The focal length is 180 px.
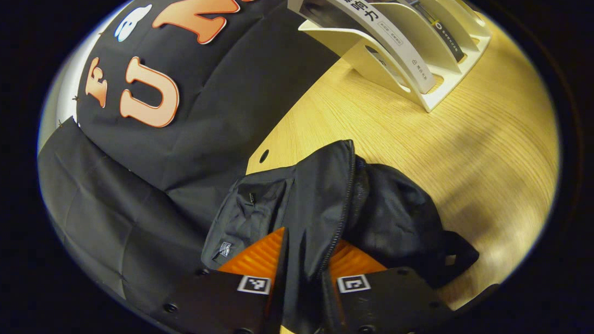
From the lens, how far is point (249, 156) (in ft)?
2.44

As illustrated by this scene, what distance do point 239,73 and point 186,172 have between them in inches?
21.25

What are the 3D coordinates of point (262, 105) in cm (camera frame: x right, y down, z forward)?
(-12.5, -24.7, 58.0)

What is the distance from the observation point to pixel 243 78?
0.49 metres

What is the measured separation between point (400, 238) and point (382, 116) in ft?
0.65

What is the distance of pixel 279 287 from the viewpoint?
6.6 cm

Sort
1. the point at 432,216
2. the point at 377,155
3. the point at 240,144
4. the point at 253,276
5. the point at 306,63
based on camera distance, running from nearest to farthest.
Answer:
the point at 253,276, the point at 432,216, the point at 377,155, the point at 306,63, the point at 240,144

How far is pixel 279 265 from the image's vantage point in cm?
8.5

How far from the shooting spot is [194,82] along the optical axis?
44.7 centimetres

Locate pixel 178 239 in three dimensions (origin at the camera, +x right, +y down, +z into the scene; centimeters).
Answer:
(-54.7, 38.8, 60.5)

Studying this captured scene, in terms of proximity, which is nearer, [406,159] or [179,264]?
[406,159]

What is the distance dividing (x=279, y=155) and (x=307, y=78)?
33.2 centimetres

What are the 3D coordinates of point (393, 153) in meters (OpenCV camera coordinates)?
(0.116, -0.018, 0.186)

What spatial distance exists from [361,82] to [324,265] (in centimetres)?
36.9

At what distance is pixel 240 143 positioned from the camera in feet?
2.22

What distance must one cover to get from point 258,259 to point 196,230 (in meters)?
0.84

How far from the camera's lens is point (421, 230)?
100 mm

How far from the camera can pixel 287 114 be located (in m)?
0.60

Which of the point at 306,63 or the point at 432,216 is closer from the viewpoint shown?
the point at 432,216

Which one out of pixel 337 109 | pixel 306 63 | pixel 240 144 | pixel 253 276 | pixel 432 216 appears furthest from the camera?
pixel 240 144

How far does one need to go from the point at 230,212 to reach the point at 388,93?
38.7cm

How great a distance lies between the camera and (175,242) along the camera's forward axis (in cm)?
58.9
